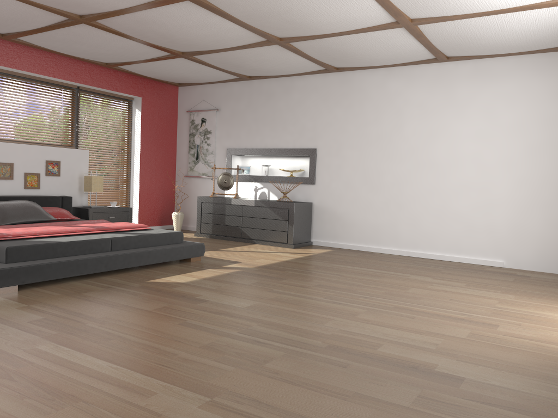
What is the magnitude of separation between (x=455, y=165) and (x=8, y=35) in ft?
17.5

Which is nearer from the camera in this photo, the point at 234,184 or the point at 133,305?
the point at 133,305

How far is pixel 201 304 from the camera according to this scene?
3333mm

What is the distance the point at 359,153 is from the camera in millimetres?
6477

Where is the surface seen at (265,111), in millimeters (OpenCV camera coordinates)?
(-209, -1472, 7272)

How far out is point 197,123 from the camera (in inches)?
314

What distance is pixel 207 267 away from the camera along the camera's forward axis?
15.6ft

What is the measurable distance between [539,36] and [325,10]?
2.10 meters

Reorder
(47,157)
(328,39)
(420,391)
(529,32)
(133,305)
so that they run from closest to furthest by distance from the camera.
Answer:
(420,391) → (133,305) → (529,32) → (328,39) → (47,157)

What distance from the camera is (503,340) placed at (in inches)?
110

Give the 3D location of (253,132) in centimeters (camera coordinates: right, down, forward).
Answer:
(-40, -117, 740)

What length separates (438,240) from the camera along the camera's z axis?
595 cm

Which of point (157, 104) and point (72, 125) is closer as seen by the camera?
point (72, 125)

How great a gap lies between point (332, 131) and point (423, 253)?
2.05m

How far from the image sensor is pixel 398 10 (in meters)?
4.08

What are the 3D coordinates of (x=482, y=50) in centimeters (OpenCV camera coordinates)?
(213, -166, 505)

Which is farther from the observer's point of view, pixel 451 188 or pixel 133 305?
pixel 451 188

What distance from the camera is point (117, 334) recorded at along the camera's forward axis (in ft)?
8.62

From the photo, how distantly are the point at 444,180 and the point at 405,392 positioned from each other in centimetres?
429

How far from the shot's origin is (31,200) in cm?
584

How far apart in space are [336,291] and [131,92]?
501cm

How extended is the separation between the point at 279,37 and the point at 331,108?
1.78 m

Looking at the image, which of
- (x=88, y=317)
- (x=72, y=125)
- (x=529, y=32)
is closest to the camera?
(x=88, y=317)
